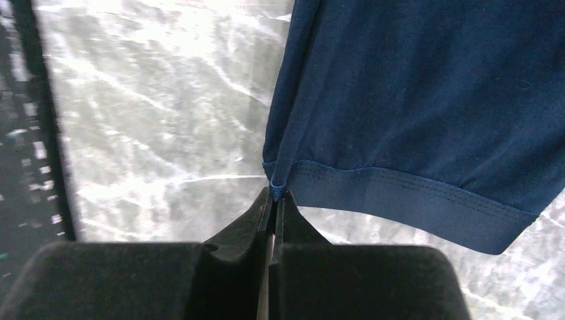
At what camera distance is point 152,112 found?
142 millimetres

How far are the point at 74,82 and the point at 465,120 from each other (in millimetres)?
193

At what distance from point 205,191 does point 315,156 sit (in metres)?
0.064

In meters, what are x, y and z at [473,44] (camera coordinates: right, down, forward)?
(0.087, -0.054, 0.135)

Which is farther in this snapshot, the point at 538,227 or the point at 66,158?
the point at 538,227

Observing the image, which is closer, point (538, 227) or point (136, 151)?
point (136, 151)

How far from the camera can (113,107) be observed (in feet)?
0.458

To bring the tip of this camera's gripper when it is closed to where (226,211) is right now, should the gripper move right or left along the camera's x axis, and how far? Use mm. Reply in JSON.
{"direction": "left", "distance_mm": 30}

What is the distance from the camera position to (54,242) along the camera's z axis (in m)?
0.170

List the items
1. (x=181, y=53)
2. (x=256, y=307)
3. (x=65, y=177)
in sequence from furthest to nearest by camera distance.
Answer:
(x=65, y=177)
(x=181, y=53)
(x=256, y=307)

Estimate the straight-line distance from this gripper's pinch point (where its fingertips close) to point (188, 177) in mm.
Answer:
50

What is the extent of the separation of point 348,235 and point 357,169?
0.153 ft

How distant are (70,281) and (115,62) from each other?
0.128 meters

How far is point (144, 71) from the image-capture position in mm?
134

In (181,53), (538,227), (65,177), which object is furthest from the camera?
(538,227)

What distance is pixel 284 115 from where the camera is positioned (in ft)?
0.472

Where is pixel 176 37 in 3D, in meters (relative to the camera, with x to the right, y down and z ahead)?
(-0.050, -0.054, 0.128)

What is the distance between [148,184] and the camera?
6.23 inches

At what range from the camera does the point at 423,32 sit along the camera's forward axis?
0.132 metres

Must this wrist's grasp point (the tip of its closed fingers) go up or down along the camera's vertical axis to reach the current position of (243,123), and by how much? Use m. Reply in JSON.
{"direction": "up", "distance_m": 0.037}

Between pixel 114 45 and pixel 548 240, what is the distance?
0.926ft

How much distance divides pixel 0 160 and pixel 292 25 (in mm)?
162

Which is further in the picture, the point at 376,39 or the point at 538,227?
the point at 538,227

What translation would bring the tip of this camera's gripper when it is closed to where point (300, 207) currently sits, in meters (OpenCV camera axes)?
(0.013, 0.010, 0.021)

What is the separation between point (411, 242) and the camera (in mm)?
187

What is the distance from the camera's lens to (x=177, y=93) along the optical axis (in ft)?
0.455

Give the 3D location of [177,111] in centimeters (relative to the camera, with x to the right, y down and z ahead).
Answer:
(-5.4, -2.3, 14.2)
